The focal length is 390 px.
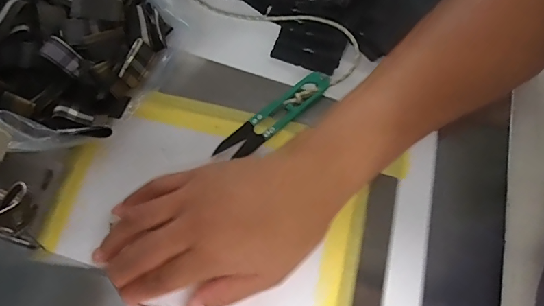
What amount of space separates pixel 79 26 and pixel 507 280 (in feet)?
1.17

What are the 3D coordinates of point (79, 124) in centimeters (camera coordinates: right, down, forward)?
(-13.5, -2.0, 27.3)

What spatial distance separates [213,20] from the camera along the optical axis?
335 millimetres

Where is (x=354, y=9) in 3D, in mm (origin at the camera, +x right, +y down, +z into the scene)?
(65, -113, 307)

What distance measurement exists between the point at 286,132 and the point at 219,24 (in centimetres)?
11.4

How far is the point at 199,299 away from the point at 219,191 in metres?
0.07

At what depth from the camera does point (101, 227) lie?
28.1 cm

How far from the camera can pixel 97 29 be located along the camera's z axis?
0.29 meters

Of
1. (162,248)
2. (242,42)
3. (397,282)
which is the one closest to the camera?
(162,248)

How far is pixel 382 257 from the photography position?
0.27m

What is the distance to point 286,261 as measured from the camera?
24.1 centimetres

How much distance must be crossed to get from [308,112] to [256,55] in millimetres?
66

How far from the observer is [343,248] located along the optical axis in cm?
27.2

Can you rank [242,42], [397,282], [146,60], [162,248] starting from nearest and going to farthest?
[162,248] → [397,282] → [146,60] → [242,42]

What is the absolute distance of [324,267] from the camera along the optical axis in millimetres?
268

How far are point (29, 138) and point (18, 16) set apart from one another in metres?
0.09

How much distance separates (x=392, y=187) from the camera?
290mm

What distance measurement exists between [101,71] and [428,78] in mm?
225

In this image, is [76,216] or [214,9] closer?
[76,216]

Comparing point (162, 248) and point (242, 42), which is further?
point (242, 42)

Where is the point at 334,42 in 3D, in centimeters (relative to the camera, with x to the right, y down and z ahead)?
(5.0, -9.0, 31.7)

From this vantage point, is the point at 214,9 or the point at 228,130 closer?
the point at 228,130

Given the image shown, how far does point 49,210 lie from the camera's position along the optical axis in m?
0.28
